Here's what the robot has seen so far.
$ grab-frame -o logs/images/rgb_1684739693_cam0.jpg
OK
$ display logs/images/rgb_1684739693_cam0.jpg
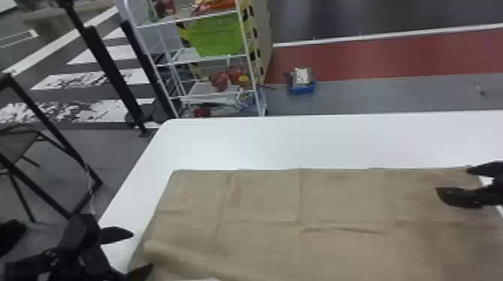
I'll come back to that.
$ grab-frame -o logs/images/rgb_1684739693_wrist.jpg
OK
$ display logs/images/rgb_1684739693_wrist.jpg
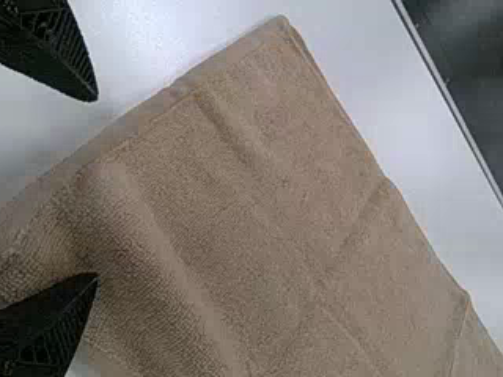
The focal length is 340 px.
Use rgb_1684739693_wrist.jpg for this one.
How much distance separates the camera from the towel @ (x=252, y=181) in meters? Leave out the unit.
0.261
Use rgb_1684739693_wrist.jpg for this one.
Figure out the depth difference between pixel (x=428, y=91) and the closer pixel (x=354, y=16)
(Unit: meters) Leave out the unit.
0.078
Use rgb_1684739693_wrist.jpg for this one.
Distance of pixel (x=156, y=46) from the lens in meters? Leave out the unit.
0.236
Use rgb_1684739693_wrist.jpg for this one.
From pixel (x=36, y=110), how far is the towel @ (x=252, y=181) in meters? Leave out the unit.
0.148
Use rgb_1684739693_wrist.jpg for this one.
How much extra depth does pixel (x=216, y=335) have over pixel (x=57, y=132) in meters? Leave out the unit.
0.032
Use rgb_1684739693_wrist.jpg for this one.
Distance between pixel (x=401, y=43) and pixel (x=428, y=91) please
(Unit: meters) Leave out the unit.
0.079
